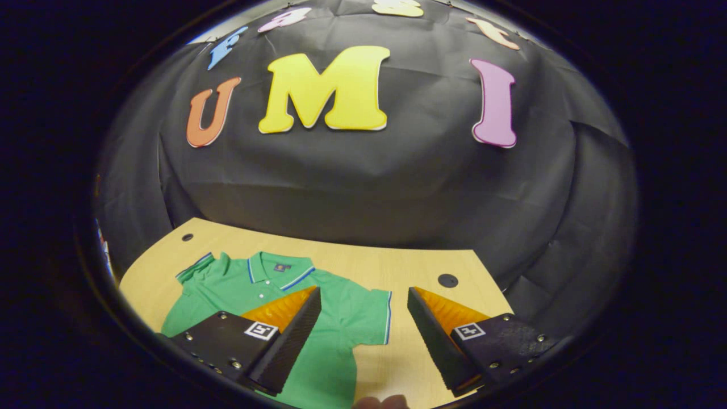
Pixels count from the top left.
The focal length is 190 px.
Question: Compute the depth of the wooden table @ column 398, row 261 in camera coordinates. Answer in a sentence.
Answer: That's 46.6 cm.

Question: What's the distance to the surface at column 362, row 130 from the camera position? Tell me briefly.
Answer: Depth: 39.8 cm.

Question: How far are the surface at column 386, row 119 and the wooden table @ column 398, row 261 from each other? Tell me briefly.
Answer: Roughly 41.2 cm.

